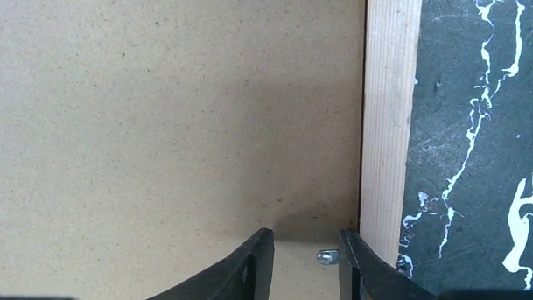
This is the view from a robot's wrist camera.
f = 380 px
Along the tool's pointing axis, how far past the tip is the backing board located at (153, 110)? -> 1.0 inches
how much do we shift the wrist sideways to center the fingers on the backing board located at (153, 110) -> left 2.1 inches
